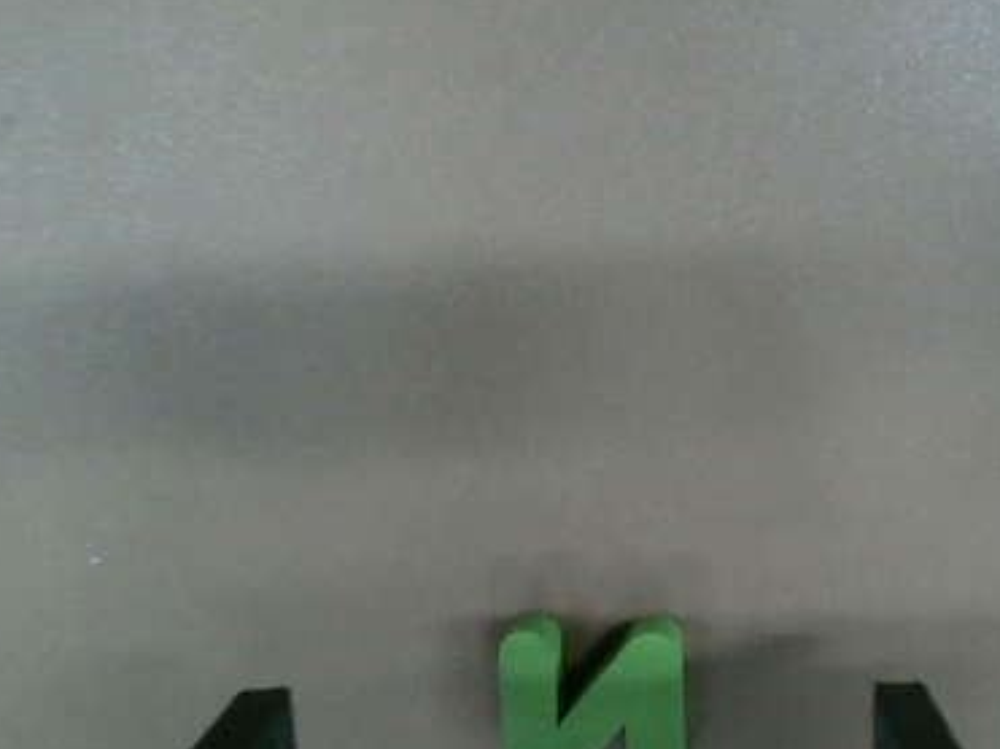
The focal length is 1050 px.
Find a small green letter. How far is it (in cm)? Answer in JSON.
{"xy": [632, 699], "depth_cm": 16.9}
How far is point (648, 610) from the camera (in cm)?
17.5
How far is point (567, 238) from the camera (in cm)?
16.7
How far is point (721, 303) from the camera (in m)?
0.17
